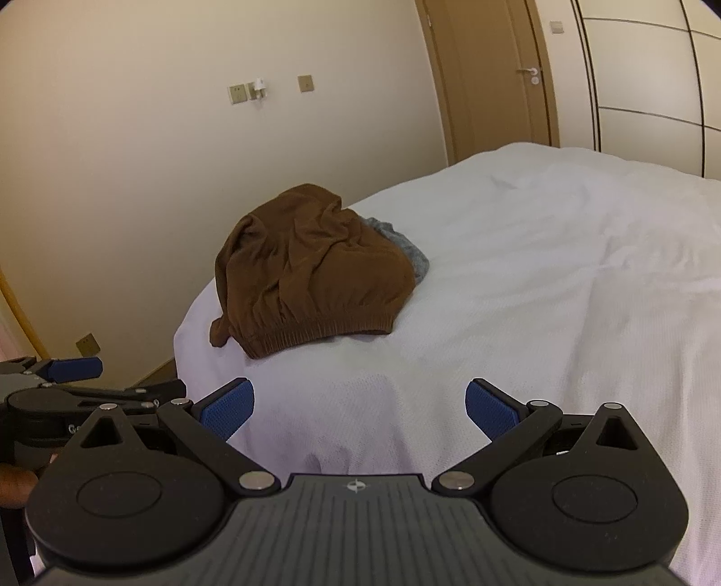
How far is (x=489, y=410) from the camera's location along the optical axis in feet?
0.352

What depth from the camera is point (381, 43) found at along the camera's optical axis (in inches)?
64.60

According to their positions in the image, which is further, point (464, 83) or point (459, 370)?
point (464, 83)

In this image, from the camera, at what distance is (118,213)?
1.026 metres

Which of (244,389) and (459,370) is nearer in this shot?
(244,389)

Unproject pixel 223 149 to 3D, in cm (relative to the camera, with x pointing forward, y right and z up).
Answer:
(126.2, -61.4, 70.1)

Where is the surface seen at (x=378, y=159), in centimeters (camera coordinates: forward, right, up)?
(193.1, 10.7, 92.3)

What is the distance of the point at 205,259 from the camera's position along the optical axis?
1371mm

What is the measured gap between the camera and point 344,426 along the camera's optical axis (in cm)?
24.0

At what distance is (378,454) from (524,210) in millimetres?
587

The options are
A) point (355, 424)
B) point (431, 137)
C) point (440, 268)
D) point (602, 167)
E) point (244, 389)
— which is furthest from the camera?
point (431, 137)

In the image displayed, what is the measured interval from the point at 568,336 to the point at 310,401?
0.274 m

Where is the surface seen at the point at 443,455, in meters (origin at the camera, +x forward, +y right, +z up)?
(0.207, 0.056, -0.102)

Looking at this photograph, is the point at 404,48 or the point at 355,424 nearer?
the point at 355,424

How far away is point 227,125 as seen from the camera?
1230mm

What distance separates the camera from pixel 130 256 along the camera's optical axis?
111.6cm

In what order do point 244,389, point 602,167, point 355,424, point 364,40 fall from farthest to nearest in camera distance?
point 364,40, point 602,167, point 355,424, point 244,389

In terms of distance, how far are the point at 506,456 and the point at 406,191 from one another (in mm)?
814

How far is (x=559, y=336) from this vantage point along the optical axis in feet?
1.015

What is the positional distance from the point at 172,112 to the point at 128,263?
0.657 meters

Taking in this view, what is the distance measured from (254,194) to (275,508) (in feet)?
5.213

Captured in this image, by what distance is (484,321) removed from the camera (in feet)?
1.132

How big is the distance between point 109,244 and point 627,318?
155.1 cm
